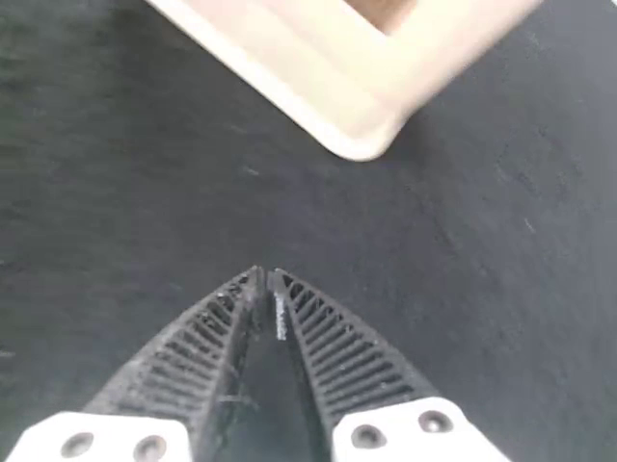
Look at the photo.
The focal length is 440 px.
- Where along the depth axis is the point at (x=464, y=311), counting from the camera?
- 18.6 centimeters
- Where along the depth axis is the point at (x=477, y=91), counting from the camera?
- 23.5 centimeters
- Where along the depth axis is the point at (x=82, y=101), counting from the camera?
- 16.1 centimeters
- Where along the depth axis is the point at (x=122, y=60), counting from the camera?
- 17.2 centimeters
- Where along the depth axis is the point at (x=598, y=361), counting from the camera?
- 20.1 centimeters
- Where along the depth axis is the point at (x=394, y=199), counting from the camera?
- 19.3 centimeters
